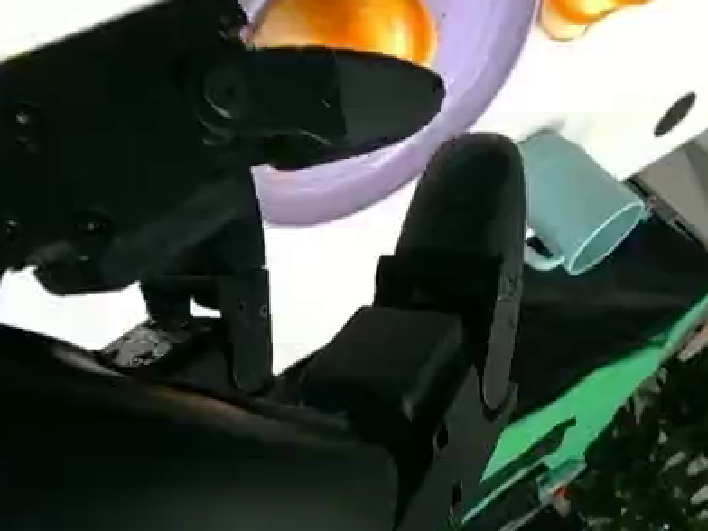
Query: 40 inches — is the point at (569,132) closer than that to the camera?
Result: Yep.
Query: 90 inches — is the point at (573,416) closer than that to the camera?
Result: Yep.
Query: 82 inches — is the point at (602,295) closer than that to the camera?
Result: Yep.
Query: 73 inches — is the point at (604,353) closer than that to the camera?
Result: Yep.
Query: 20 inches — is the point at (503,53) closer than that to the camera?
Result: Yep.
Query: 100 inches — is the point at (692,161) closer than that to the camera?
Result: Yep.
